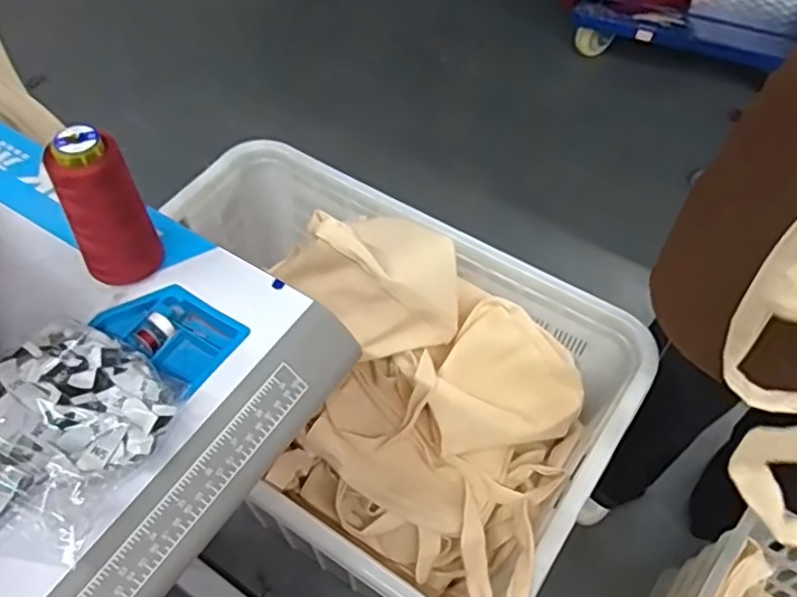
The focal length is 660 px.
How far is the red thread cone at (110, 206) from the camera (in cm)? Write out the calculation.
Edges: (68, 126), (136, 283)
Real size ≈ 11.7 cm
Size in pixels = sqrt((136 - 68)^2 + (283 - 126)^2) = 171 px
Distance = focal length * real size / size in pixels = 660 * 11.7 / 171 = 45.2 cm
